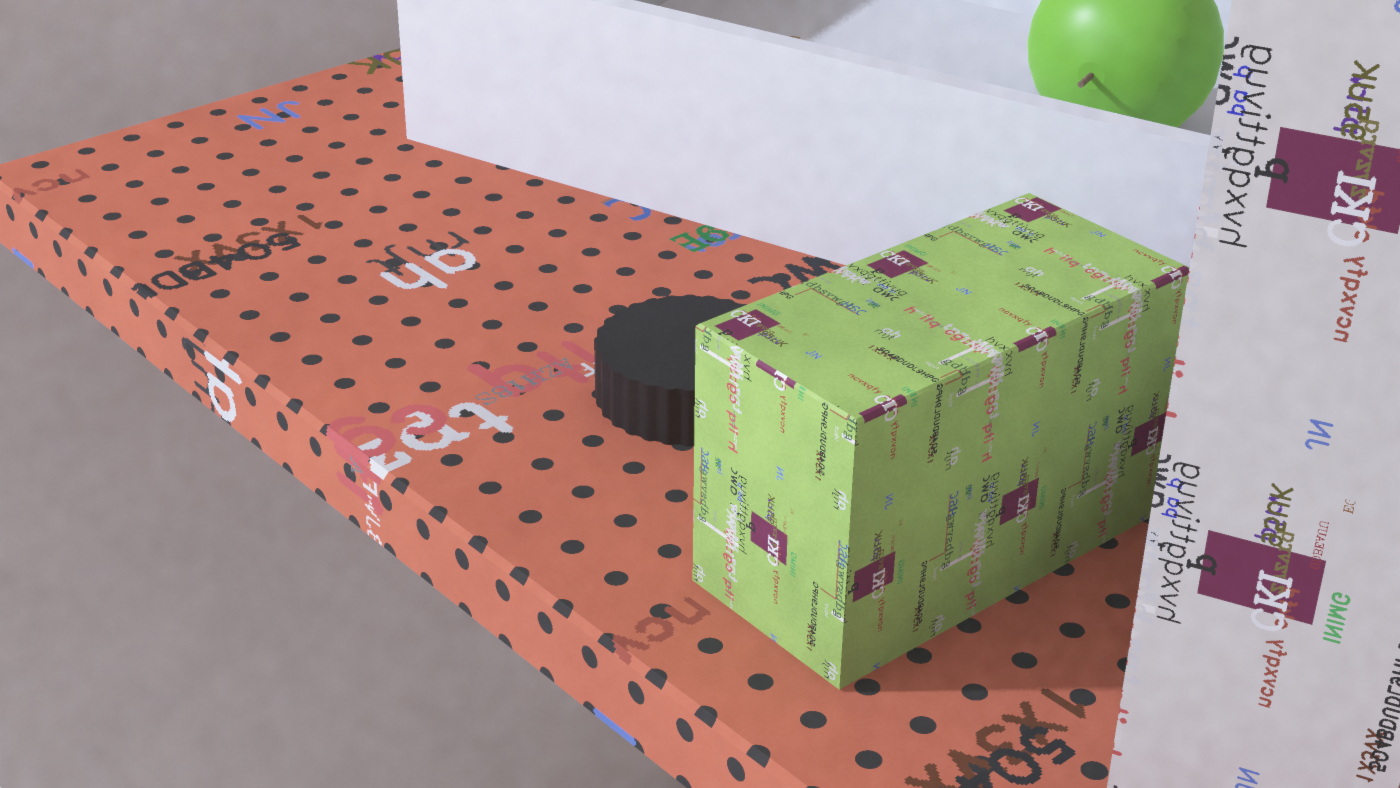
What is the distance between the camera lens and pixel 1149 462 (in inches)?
21.81

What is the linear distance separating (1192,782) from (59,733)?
0.745m

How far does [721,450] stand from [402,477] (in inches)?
4.67

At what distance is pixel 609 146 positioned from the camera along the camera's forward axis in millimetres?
730

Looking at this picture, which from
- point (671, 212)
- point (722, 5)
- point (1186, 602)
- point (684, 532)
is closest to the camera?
point (1186, 602)

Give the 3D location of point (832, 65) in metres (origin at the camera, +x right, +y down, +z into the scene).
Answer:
(0.044, -0.109, 0.663)

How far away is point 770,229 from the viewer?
70.7cm

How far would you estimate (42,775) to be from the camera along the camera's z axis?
1034 mm

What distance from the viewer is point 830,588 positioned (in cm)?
49.0

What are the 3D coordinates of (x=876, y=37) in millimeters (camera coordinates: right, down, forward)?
(77, -156, 871)

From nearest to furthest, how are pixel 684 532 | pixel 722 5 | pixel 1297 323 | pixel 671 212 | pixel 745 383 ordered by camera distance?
pixel 1297 323
pixel 745 383
pixel 684 532
pixel 671 212
pixel 722 5

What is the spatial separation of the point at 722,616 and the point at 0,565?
0.556 metres

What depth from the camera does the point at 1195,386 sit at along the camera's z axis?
1.274 feet

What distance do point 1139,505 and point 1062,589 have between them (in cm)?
3.9

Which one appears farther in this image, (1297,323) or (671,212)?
(671,212)

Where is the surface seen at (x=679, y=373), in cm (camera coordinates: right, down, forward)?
(-0.6, -0.6, 59.5)

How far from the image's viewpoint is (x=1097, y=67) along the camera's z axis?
0.739m

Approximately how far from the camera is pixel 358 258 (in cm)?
69.7

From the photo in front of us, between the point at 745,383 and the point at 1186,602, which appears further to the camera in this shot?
the point at 745,383

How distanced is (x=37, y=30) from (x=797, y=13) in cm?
33.3

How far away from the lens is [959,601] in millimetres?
520

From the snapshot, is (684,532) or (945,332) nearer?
(945,332)
